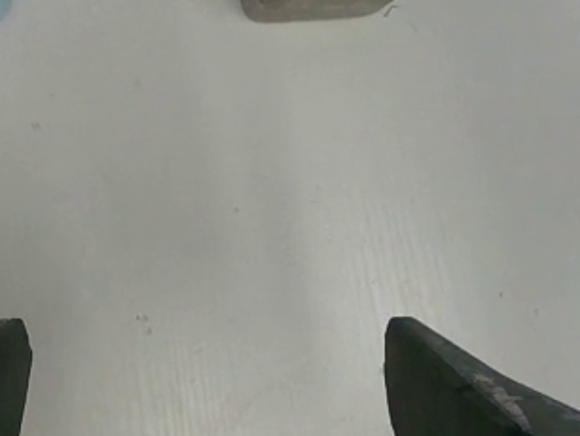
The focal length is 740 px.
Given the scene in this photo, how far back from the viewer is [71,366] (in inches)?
10.23

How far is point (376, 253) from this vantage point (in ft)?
1.044

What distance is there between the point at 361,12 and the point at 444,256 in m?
0.112

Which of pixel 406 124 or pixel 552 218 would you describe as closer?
pixel 406 124

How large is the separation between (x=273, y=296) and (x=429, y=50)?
5.37 inches

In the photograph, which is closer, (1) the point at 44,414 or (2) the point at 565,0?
(1) the point at 44,414

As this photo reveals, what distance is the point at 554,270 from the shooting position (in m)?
0.356

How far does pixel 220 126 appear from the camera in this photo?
0.975 ft

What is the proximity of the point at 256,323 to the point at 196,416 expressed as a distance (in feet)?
0.141

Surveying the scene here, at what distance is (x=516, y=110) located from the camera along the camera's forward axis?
36.0cm

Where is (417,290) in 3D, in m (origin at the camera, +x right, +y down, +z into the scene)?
(0.054, 0.032, 0.324)

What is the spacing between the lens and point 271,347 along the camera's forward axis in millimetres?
293

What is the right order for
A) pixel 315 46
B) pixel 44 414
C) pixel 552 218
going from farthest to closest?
1. pixel 552 218
2. pixel 315 46
3. pixel 44 414

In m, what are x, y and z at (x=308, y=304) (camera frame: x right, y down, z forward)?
(0.007, 0.035, 0.302)

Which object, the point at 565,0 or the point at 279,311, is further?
the point at 565,0

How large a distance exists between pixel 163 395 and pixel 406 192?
136mm

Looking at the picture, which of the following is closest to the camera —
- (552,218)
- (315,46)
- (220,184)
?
(220,184)

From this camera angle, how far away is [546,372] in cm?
34.6

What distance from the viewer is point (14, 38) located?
10.56 inches

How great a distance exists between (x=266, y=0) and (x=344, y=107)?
58 mm

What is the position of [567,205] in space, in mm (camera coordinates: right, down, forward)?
(130, -5, 364)

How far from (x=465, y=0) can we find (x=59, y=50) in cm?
19.1

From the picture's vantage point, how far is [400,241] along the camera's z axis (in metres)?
0.324
